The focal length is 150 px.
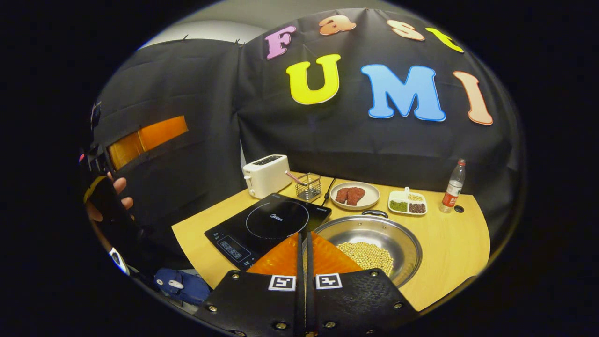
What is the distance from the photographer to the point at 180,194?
0.888m

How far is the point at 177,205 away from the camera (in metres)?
0.856

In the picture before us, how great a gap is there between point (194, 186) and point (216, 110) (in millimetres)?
700

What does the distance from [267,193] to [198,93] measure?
3.760 ft

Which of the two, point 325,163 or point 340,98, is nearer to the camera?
point 340,98

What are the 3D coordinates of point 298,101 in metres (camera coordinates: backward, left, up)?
(-0.734, 0.012, 0.432)

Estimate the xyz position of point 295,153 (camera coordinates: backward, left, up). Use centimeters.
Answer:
(-86.9, 2.9, 12.1)

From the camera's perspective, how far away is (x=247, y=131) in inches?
37.03

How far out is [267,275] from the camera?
0.210ft

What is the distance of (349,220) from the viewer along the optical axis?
361mm

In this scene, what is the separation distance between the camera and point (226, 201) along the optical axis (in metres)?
0.604

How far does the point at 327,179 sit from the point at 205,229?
0.631 m

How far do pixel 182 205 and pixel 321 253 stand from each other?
126.5cm

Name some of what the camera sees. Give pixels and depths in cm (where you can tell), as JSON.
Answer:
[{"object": "induction cooktop", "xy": [266, 224], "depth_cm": 39.1}, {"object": "pot", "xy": [402, 243], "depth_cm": 27.1}, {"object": "bottle", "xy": [453, 187]}, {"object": "white toaster", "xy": [266, 174], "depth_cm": 61.7}, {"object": "table", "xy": [449, 243]}, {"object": "small wire basket", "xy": [309, 185]}]

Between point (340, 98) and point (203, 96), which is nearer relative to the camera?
point (340, 98)

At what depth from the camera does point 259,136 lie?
3.072 feet

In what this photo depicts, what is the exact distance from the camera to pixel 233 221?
15.73 inches

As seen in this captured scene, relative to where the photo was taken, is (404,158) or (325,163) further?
(325,163)
